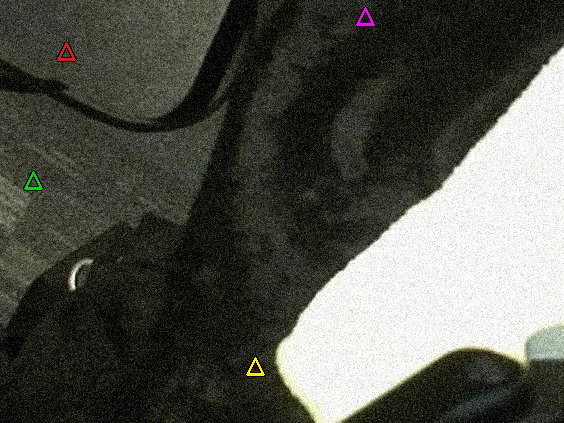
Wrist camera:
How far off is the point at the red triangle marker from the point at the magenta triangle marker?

15 centimetres

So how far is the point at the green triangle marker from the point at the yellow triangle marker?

128 centimetres

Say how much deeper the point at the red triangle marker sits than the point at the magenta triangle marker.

11 centimetres

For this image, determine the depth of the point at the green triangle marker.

146 centimetres

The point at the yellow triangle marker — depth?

24 centimetres

